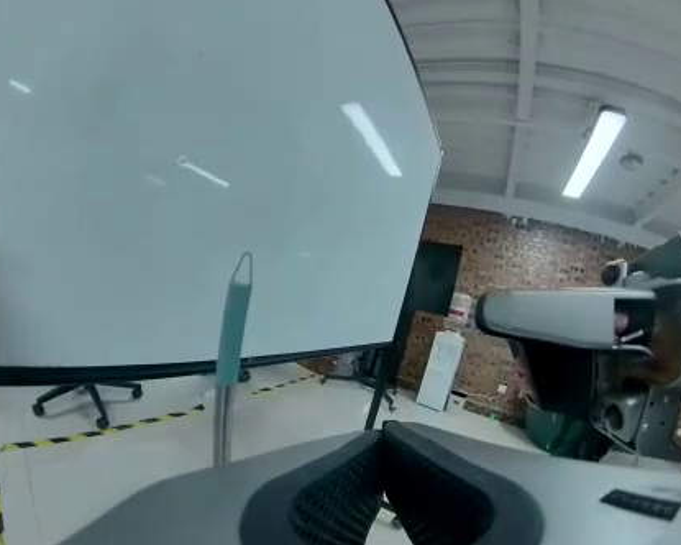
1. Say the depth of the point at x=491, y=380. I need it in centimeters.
224 cm
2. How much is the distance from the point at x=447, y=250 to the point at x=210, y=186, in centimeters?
221 cm
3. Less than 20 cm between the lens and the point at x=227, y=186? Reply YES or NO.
NO
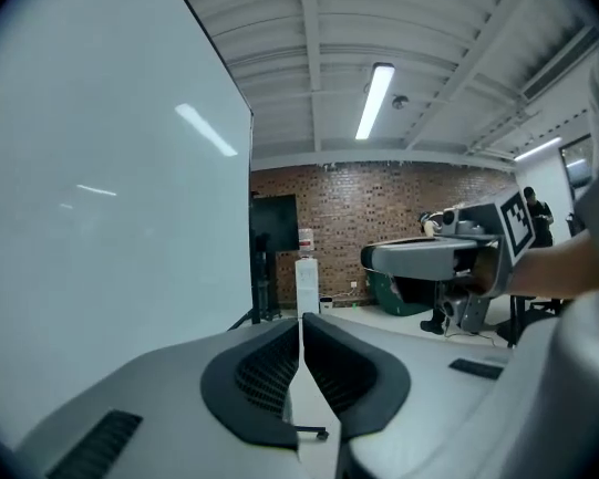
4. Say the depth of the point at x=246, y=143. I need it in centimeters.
58 cm
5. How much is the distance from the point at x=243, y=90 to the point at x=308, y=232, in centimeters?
198 cm
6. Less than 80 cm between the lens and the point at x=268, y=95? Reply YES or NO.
NO
